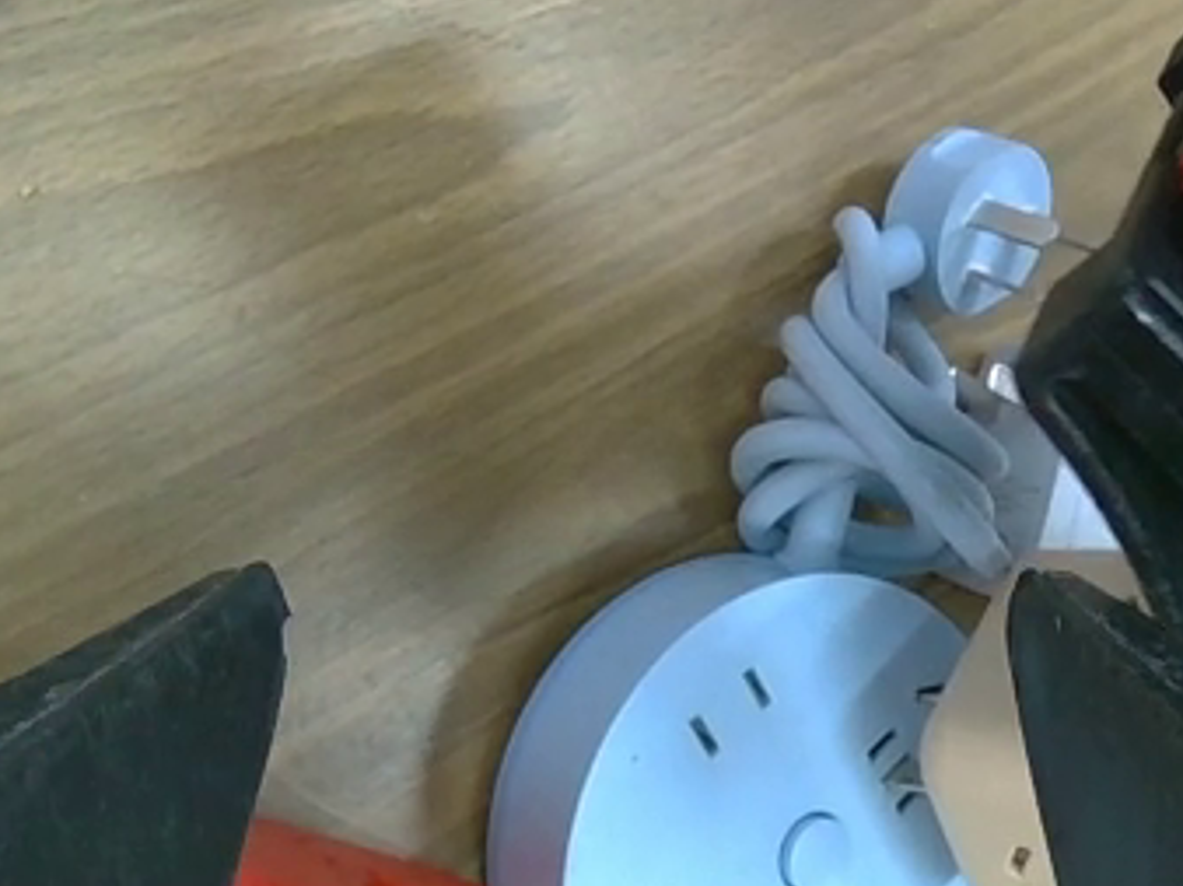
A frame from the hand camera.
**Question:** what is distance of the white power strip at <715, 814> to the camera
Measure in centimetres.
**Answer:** 22.8 cm.

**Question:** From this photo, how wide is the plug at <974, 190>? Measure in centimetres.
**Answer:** 3.3 cm.

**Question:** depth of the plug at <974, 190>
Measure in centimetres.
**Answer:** 26.1 cm.

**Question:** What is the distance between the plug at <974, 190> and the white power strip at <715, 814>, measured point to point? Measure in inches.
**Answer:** 4.9 in.

